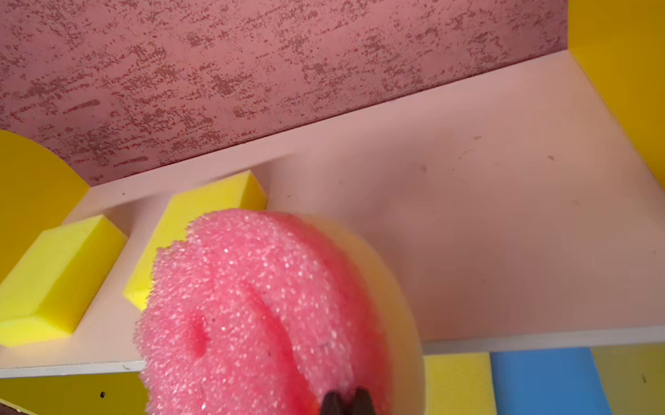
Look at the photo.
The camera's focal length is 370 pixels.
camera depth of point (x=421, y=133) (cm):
26.4
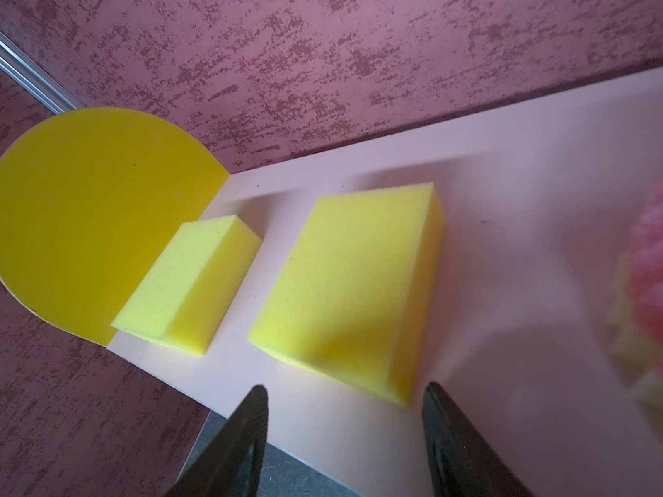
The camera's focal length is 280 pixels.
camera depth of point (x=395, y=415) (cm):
10.5
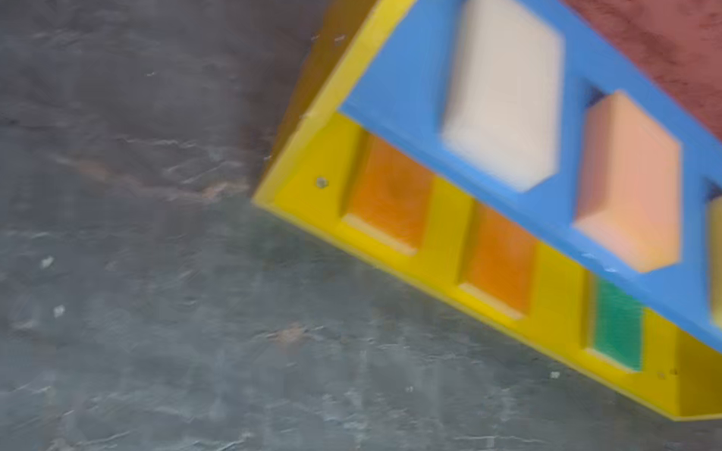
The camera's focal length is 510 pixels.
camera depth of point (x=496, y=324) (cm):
45.8
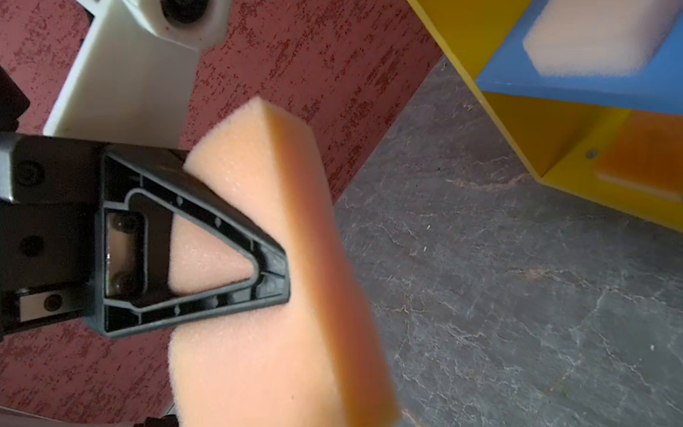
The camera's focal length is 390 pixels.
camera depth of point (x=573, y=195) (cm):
36.1
